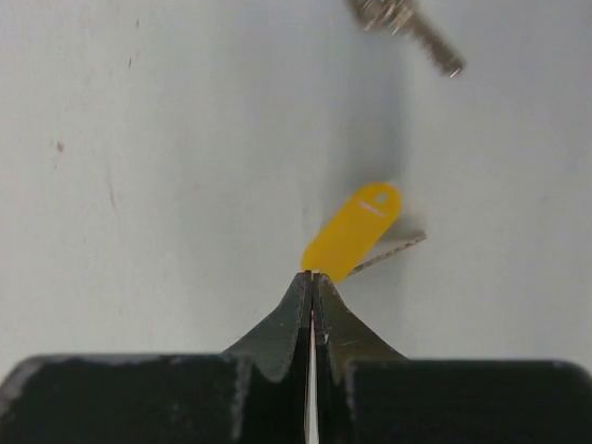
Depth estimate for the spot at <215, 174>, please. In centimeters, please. 19.0 centimeters
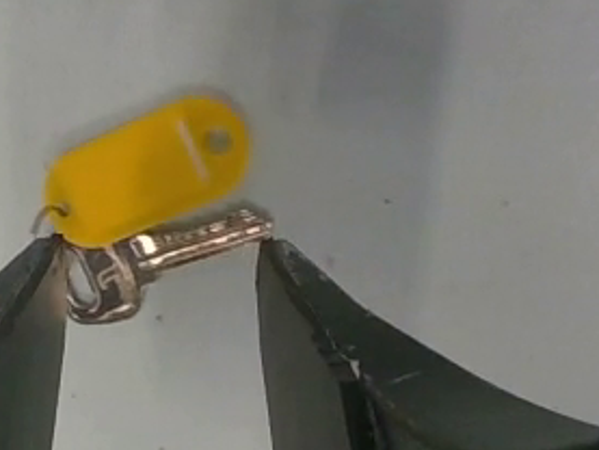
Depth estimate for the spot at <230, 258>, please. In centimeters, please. 18.5 centimeters
